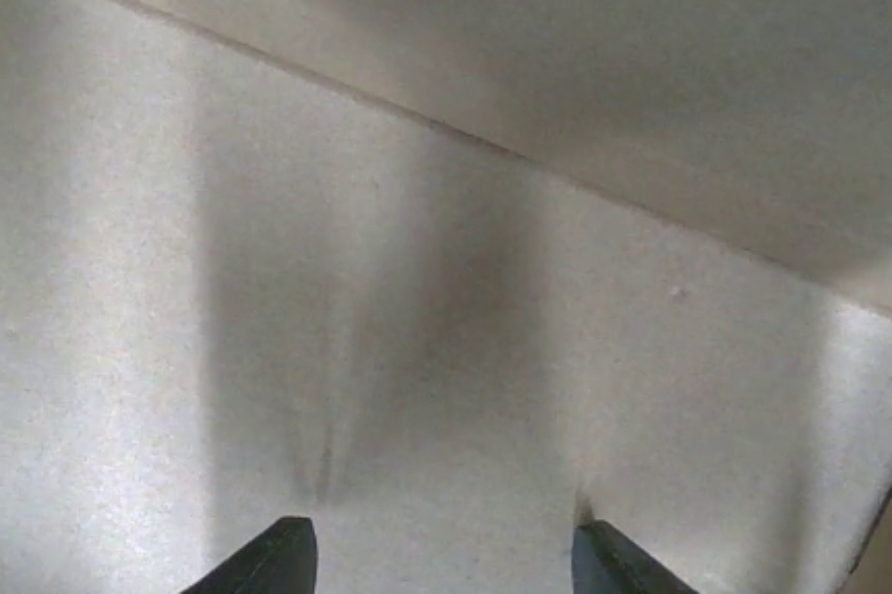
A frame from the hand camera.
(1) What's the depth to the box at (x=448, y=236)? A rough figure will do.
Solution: 0.15 metres
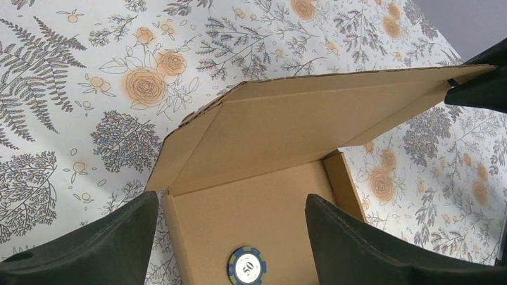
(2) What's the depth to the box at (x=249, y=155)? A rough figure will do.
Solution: 0.24 metres
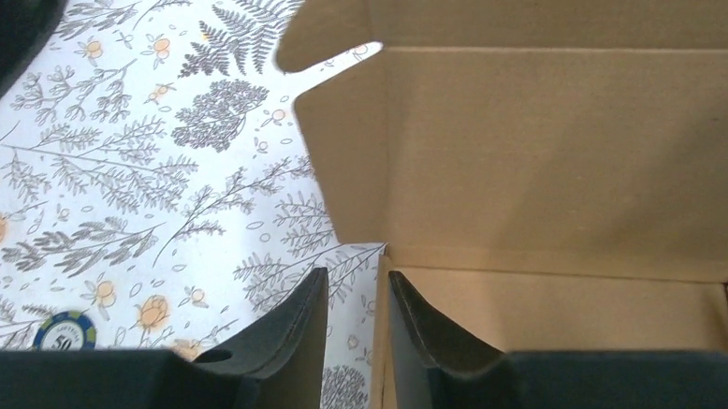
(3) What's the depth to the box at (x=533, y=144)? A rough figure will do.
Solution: 0.13 metres
